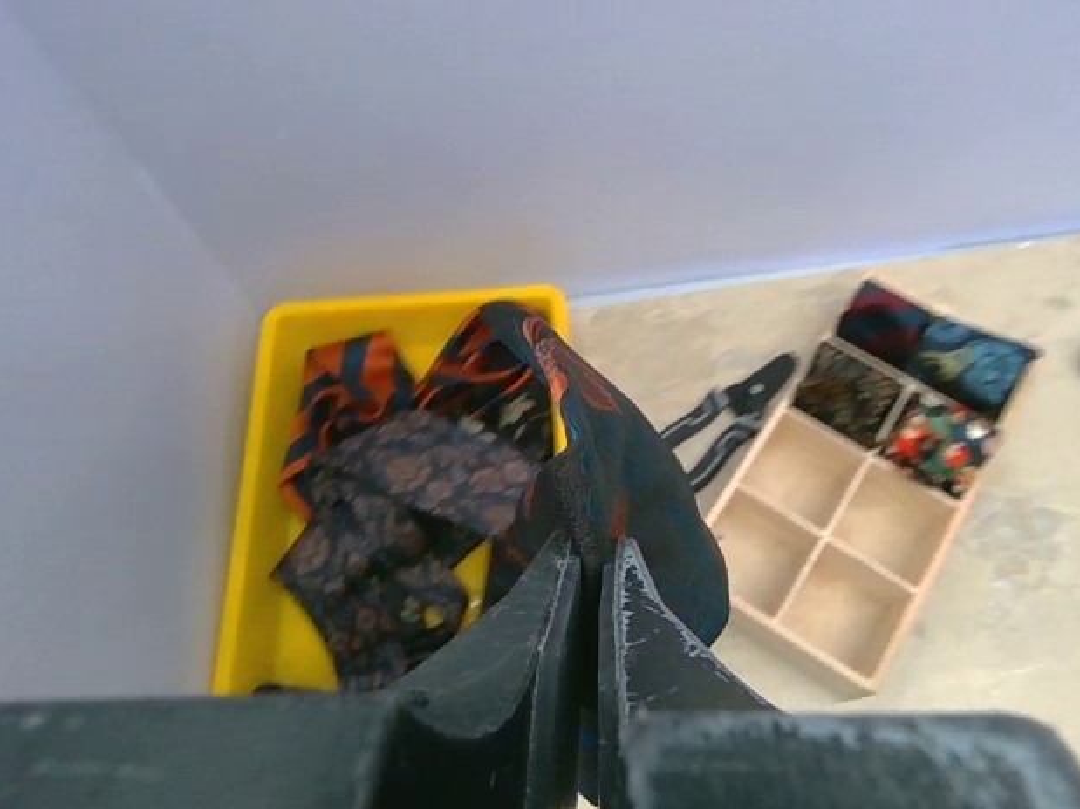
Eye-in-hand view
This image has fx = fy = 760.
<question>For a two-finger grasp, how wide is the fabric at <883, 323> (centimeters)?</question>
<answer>6.0cm</answer>
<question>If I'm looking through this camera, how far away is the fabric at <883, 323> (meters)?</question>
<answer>0.588m</answer>
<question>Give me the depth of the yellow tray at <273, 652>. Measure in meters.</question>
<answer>0.536m</answer>
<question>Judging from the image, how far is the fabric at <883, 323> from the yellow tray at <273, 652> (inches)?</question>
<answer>20.3in</answer>
